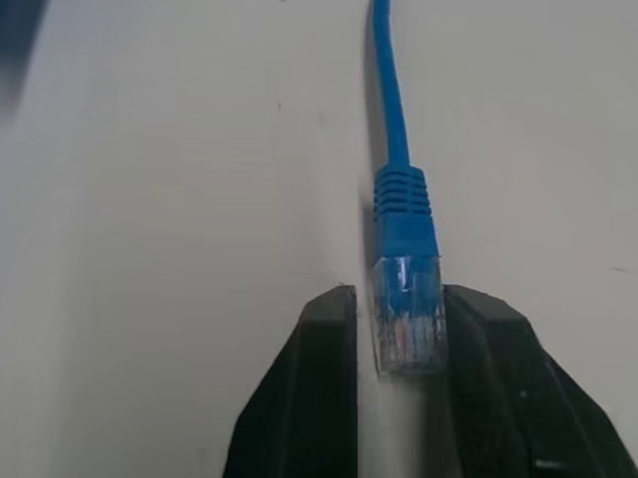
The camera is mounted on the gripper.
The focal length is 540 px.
Is the spot at (14, 61) set back farther from the camera than the spot at (60, 429)?
A: No
B: Yes
B: Yes
What's the z-distance of the spot at (290, 152) from the camera?
A: 3cm
B: 2cm
C: 12cm
D: 6cm
C: 12cm
Which of these two is further from the camera: the spot at (491, 410), the spot at (444, 271)?
A: the spot at (491, 410)
B: the spot at (444, 271)
B: the spot at (444, 271)
